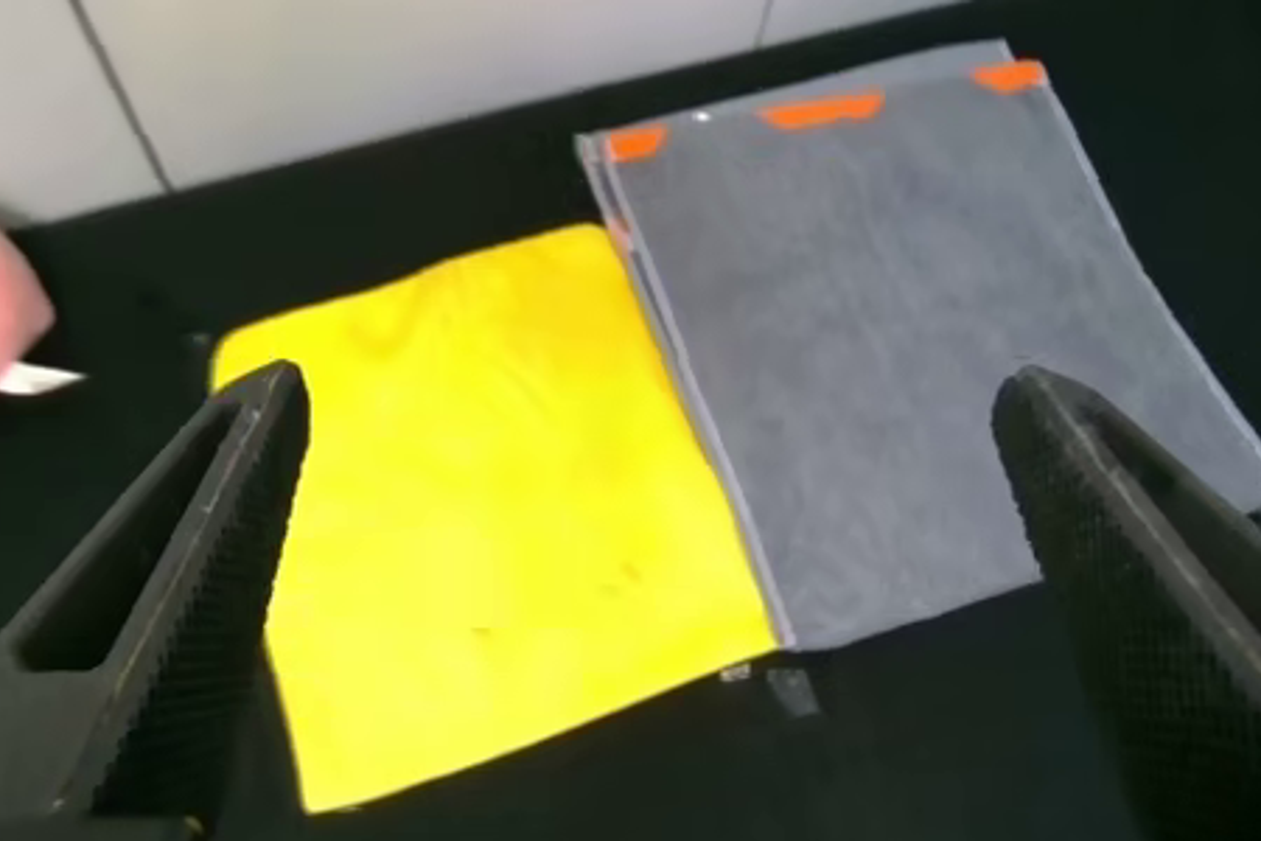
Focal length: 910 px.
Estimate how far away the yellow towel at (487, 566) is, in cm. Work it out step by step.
Real span: about 26.9 cm
Edges: (393, 283), (544, 735)
Span in pixels = sqrt((544 - 393)^2 + (735 - 283)^2) = 477 px
Distance = focal length * real span / span in pixels = 910 * 26.9 / 477 = 51.3 cm
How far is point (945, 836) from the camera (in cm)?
45.1
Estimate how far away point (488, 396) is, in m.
0.523
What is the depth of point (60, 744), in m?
0.071
